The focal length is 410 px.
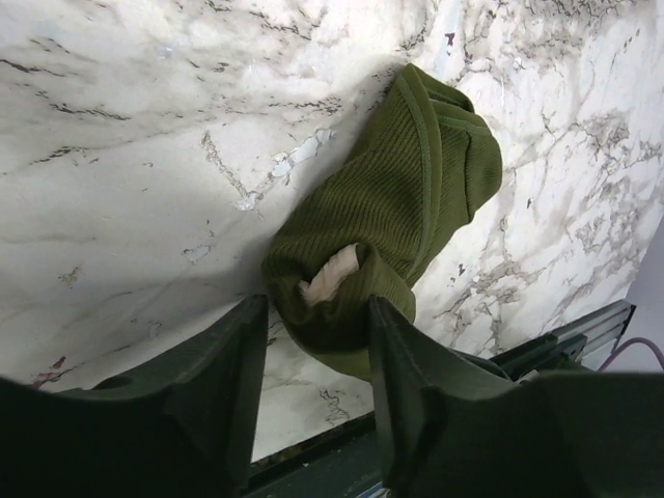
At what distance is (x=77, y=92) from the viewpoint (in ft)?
0.333

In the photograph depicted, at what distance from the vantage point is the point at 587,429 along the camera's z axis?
3.1 centimetres

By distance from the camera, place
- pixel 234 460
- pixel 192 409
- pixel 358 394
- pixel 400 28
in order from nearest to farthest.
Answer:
1. pixel 192 409
2. pixel 234 460
3. pixel 400 28
4. pixel 358 394

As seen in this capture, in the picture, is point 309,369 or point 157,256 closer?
point 157,256

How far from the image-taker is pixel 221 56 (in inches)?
4.74

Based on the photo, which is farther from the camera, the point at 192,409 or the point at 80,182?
the point at 80,182

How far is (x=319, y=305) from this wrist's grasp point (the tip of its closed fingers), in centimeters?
0.5

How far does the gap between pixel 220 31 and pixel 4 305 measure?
0.097 meters

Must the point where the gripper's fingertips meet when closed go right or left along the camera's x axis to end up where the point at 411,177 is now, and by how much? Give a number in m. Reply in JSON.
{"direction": "right", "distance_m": 0.036}

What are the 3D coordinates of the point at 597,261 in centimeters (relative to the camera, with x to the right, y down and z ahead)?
(29.8, 0.9, 45.9)

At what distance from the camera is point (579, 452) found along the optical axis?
0.030m

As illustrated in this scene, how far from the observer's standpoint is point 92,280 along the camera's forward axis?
121 millimetres

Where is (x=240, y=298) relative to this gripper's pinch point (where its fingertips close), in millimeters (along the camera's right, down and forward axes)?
(-30, -2, 9)

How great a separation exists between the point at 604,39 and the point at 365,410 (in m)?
0.292

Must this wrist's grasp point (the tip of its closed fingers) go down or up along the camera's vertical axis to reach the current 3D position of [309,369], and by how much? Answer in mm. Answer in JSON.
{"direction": "down", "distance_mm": 39}

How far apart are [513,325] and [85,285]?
0.339m

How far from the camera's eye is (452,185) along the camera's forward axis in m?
0.179

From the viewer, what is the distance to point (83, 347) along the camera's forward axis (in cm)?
12.6

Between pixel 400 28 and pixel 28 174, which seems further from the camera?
pixel 400 28

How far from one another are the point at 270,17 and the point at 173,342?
0.114m

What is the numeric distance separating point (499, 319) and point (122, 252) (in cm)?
29.5

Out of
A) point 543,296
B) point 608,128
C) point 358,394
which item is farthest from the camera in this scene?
point 543,296

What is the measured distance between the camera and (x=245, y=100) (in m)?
0.130

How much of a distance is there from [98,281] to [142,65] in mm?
64

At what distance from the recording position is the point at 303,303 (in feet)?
0.482

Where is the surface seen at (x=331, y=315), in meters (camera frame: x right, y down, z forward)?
(-0.001, 0.022, 0.143)

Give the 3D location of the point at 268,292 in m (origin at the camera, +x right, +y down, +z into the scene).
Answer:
(-0.027, 0.015, 0.166)
